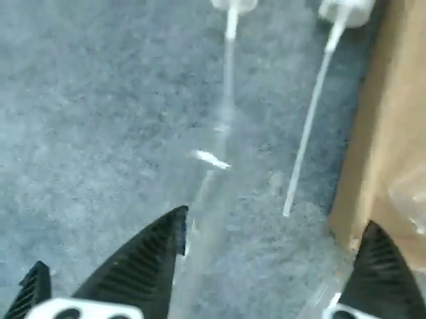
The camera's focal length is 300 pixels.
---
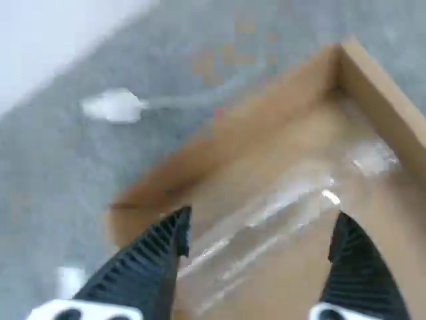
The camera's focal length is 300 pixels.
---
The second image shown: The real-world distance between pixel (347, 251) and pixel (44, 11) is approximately 10.4 inches.
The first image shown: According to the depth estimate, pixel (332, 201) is 6.4 inches from the camera.
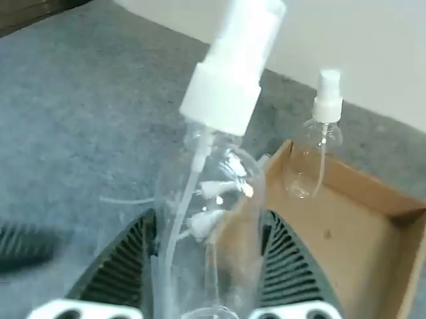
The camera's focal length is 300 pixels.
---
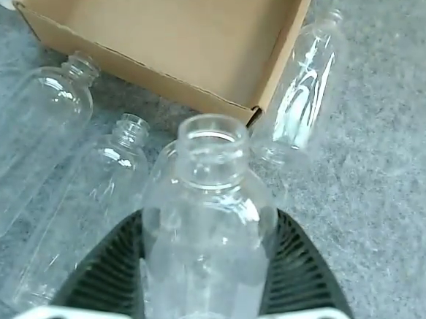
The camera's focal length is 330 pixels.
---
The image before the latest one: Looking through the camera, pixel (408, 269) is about 9.9 inches away.
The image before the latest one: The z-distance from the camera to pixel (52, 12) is 25.0 inches.
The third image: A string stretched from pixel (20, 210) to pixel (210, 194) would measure 11.6 inches.
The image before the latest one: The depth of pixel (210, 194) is 4.7 inches.
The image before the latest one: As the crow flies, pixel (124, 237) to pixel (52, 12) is 27.9 inches.
